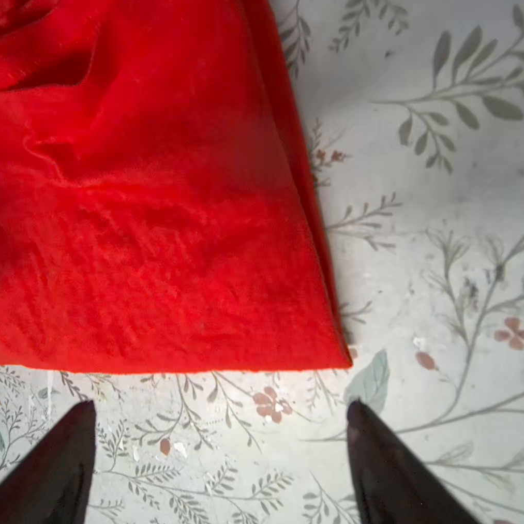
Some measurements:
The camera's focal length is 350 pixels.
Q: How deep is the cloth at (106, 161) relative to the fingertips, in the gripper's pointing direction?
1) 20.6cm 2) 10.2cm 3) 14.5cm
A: 2
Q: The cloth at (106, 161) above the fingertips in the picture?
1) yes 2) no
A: 1
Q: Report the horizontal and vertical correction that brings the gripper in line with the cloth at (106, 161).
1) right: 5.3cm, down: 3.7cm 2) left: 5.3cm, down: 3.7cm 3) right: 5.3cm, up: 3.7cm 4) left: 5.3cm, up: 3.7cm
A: 4
